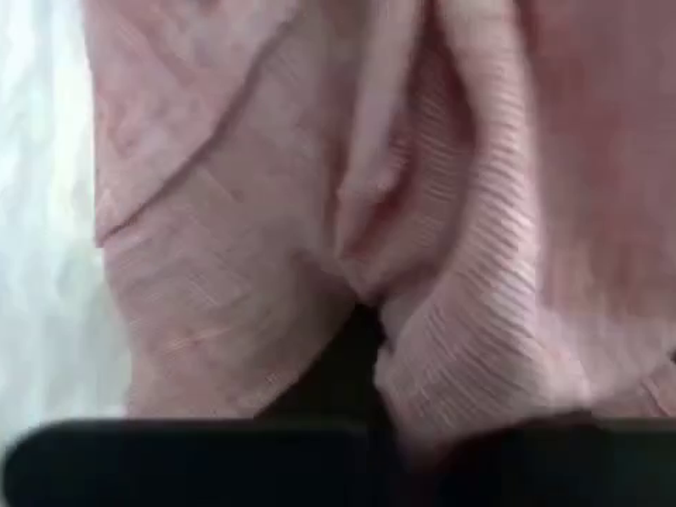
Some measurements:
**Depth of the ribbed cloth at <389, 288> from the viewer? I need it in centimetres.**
9.3 centimetres

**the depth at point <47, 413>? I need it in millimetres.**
107 millimetres

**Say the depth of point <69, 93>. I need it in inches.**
4.0 inches

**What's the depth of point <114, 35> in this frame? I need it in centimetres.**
10.2 centimetres

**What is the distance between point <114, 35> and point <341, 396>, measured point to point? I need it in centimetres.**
9.3 centimetres

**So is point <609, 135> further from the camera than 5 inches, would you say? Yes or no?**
no

